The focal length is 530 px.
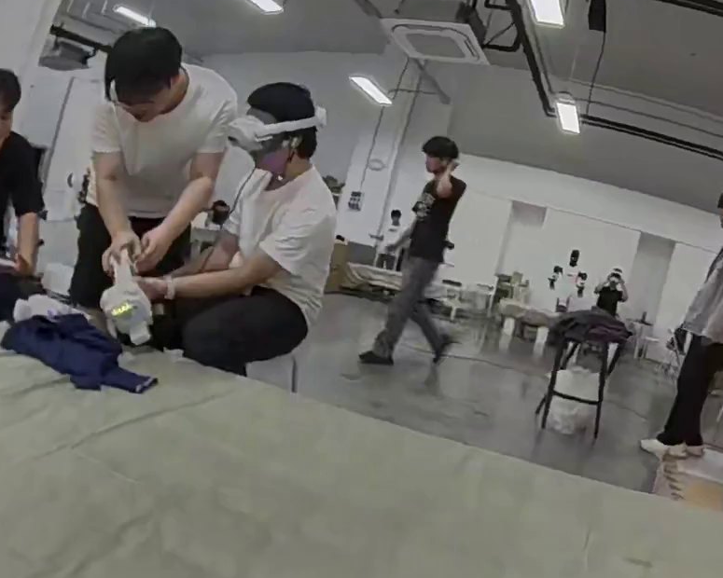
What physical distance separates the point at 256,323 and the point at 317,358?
2.44 m

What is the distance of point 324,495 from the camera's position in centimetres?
71.2

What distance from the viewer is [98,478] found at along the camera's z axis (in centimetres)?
64.5

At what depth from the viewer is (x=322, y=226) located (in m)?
1.59

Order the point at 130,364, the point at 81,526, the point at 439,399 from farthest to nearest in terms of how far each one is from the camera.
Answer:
the point at 439,399, the point at 130,364, the point at 81,526

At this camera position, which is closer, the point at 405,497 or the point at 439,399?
the point at 405,497

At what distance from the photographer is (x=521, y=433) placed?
2833 millimetres

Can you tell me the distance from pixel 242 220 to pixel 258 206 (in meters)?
0.09

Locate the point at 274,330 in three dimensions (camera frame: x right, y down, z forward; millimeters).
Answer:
(-249, 110, 1528)

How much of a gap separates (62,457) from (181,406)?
307 mm

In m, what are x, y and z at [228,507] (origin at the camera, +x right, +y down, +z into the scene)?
(-0.182, 0.263, 0.636)

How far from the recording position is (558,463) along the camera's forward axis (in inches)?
93.92

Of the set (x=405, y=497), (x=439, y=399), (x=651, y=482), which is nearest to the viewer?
(x=405, y=497)

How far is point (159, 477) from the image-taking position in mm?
684

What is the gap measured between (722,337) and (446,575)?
2.78m

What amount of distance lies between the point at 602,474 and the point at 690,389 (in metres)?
0.93

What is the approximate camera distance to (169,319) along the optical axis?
4.757 feet

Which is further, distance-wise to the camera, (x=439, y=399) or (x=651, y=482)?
(x=439, y=399)

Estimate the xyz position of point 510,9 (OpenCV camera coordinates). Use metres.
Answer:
(1.318, -2.980, 5.030)

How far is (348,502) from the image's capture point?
0.70 m

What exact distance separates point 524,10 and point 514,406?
4.29m

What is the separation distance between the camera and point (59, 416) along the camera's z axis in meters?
0.82

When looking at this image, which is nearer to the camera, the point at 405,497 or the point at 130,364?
the point at 405,497
